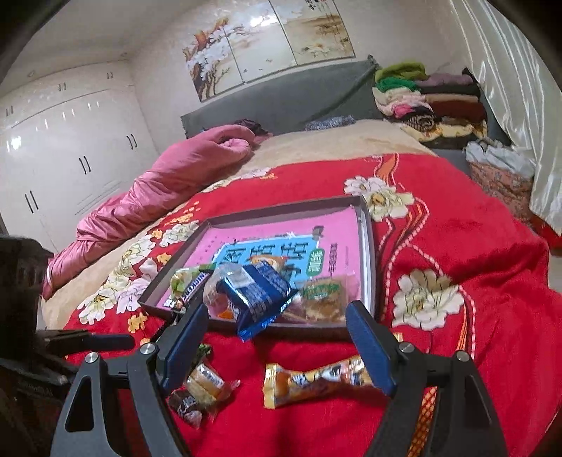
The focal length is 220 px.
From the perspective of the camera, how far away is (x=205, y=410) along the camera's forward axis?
0.475ft

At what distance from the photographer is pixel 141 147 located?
2230 mm

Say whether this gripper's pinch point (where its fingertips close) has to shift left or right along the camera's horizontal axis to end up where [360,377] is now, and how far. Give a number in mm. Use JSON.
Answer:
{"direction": "right", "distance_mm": 48}

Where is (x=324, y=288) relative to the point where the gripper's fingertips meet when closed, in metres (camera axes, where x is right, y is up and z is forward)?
(0.038, 0.000, 0.052)

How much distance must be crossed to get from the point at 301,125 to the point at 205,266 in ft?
6.20

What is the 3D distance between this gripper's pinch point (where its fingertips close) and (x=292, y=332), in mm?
54

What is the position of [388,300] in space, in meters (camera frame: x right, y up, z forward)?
(0.109, -0.054, 0.190)

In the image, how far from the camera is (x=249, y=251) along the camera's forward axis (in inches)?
12.91

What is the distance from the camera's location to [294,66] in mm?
1610

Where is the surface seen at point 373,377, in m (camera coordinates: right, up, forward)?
(0.040, -0.055, 0.072)

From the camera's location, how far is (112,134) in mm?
1787

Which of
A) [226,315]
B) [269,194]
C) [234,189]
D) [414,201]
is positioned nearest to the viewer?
[226,315]

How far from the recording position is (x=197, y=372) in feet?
0.54

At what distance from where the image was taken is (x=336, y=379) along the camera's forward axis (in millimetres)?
111

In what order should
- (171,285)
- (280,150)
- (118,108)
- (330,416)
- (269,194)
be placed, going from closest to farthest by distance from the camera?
(330,416)
(171,285)
(269,194)
(280,150)
(118,108)

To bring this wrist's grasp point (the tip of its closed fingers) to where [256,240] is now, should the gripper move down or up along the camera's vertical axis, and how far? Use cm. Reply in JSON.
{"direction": "up", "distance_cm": 4.5}

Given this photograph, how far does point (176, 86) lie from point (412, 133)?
2626 mm

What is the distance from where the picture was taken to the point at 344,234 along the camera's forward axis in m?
0.28

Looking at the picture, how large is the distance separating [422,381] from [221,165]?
3.267 ft

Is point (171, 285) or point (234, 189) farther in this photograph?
point (234, 189)

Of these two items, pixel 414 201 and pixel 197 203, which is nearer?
pixel 414 201

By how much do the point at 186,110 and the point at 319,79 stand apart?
161.2cm

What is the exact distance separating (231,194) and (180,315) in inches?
16.64

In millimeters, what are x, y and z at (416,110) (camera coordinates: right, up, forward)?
(955, 941, 1048)

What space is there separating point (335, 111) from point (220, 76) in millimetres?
1378

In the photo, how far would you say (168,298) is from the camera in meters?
0.29

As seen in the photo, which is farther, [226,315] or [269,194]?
[269,194]
